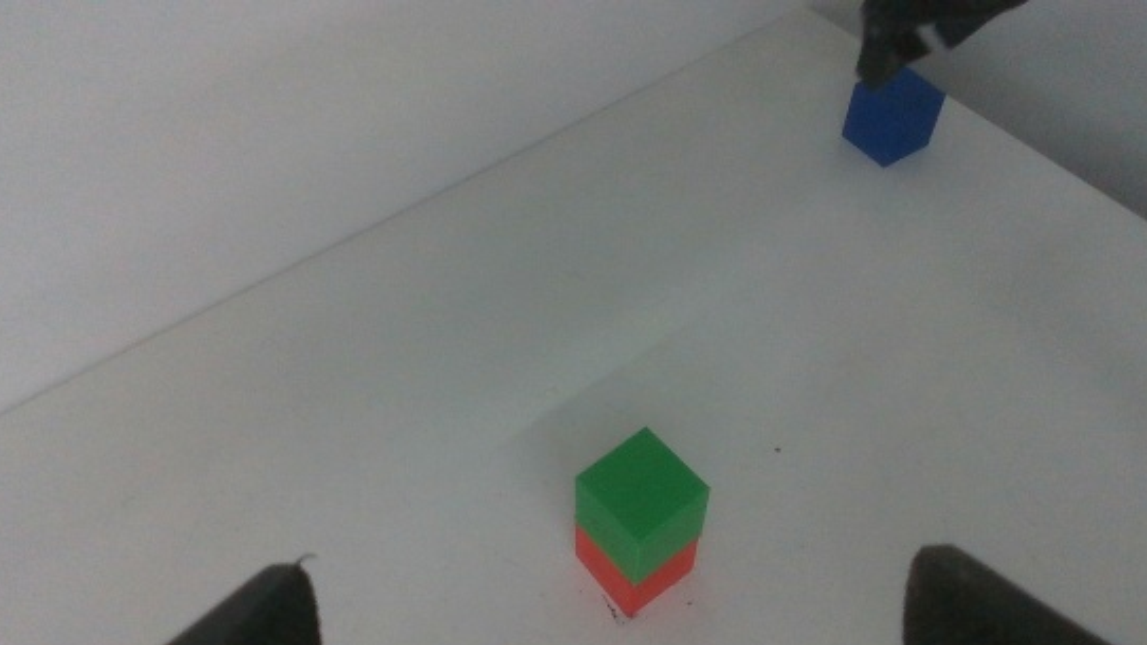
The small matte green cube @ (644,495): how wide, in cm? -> approximately 6.3 centimeters
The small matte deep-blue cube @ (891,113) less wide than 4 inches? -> yes
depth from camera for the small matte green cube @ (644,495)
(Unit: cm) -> approximately 48.5 centimeters
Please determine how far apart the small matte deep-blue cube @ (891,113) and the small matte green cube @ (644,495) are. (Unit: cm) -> approximately 42.6 centimeters
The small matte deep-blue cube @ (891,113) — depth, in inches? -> approximately 29.3 inches
